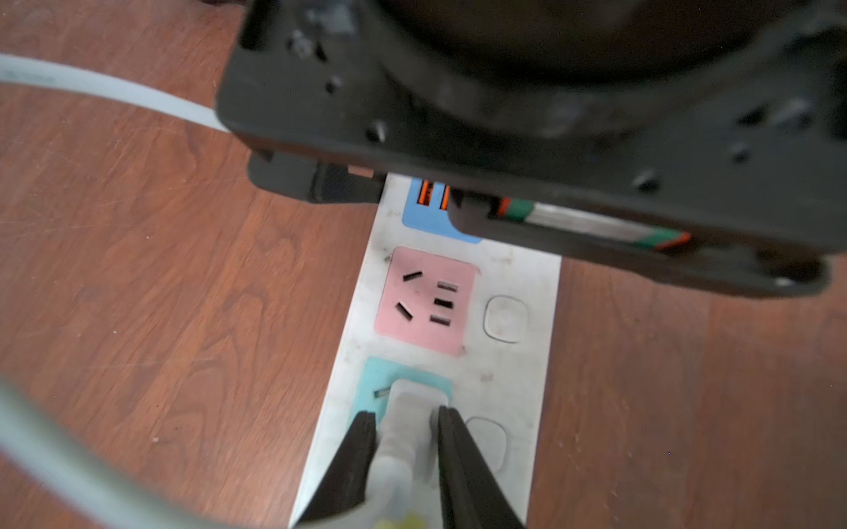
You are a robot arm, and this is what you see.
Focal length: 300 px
vertical offset, wrist-cam image, gripper line to the power strip located at x=495, y=373
Answer:
0.4 centimeters up.
How far forward is the power strip located at x=495, y=373, measured from the fingertips along where the gripper points?
Answer:
1.9 centimeters.
What is the distance that the fingertips are from the white plug located at x=404, y=458?
Answer:
2.3 centimeters.
Do you need to move left to be aligned with the power strip located at x=495, y=373? (yes/no)
Answer:
No.
